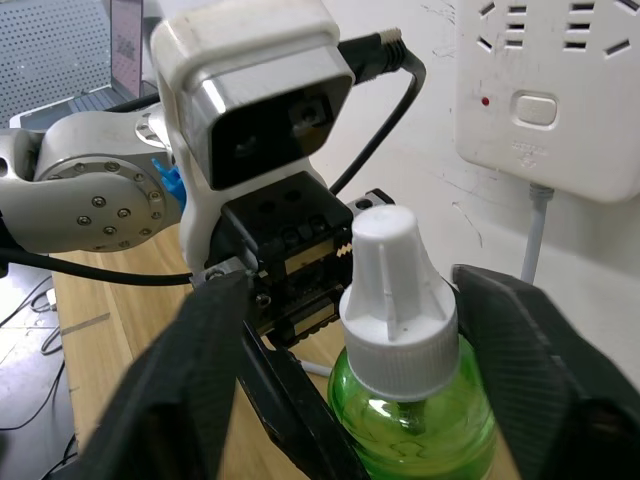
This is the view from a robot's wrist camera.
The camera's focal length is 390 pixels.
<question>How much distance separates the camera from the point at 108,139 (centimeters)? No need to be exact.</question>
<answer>I'd estimate 18cm.</answer>
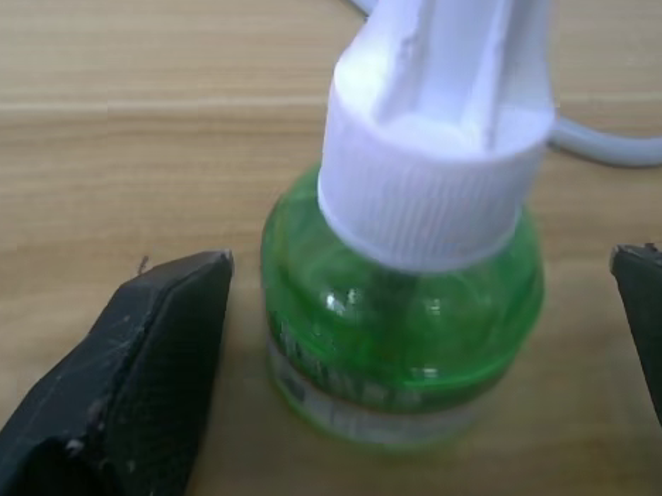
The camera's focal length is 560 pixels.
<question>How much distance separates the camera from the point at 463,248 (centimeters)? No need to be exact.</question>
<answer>I'd estimate 6cm.</answer>
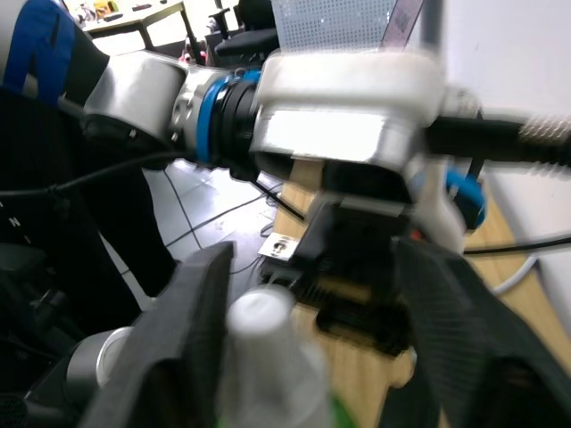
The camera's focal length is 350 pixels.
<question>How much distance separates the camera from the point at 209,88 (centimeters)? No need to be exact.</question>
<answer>I'd estimate 21cm.</answer>
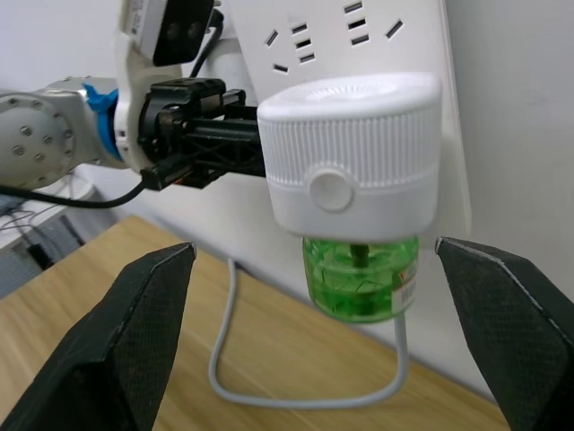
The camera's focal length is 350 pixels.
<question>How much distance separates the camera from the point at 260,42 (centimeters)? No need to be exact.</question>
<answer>I'd estimate 17cm.</answer>
